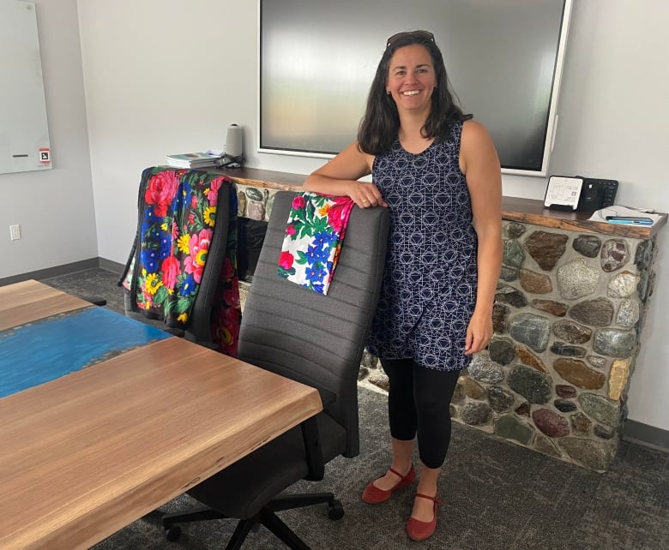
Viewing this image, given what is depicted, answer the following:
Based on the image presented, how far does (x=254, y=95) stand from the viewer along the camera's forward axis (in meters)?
3.30

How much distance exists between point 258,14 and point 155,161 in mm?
1373

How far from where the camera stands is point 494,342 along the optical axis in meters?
2.41

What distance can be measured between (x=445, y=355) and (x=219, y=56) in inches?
99.0

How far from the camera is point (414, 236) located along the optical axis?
64.2 inches

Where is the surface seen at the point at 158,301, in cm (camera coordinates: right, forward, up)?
(-64, 209, -10)

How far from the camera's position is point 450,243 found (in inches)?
64.0

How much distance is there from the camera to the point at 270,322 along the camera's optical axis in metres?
1.70

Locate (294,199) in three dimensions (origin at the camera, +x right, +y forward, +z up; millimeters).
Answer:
(-119, 1708, 227)

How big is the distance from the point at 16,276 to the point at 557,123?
3.76 metres

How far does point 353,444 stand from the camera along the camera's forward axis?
1594 mm

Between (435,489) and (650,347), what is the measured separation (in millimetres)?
1147

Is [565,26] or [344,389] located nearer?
[344,389]

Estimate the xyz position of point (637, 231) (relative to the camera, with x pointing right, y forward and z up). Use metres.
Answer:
(1.04, 1.97, 0.15)

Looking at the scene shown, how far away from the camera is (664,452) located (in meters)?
2.41

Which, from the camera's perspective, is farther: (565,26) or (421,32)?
(565,26)

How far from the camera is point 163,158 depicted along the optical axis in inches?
154

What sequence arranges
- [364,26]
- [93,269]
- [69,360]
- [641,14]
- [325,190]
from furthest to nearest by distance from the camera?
[93,269]
[364,26]
[641,14]
[325,190]
[69,360]

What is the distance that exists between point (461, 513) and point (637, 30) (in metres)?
1.88

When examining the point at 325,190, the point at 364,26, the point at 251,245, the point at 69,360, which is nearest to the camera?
the point at 69,360

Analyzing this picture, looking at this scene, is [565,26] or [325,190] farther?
[565,26]

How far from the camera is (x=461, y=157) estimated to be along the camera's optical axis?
1.56 m

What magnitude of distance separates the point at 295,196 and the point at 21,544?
115 cm
